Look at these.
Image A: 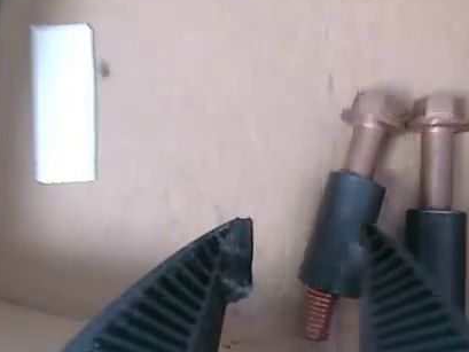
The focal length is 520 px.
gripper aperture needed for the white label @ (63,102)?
1.9 centimetres
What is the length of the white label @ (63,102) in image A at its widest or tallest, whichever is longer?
5.2 centimetres
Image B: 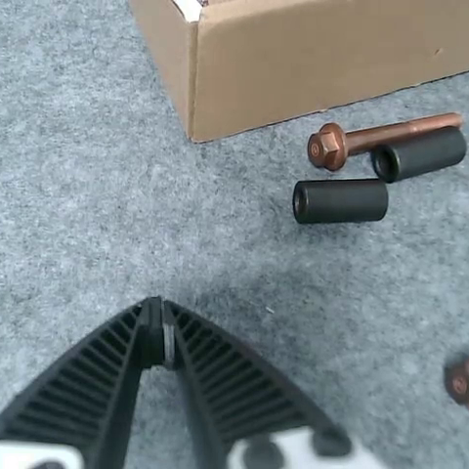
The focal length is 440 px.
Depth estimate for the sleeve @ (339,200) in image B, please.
17.7 centimetres
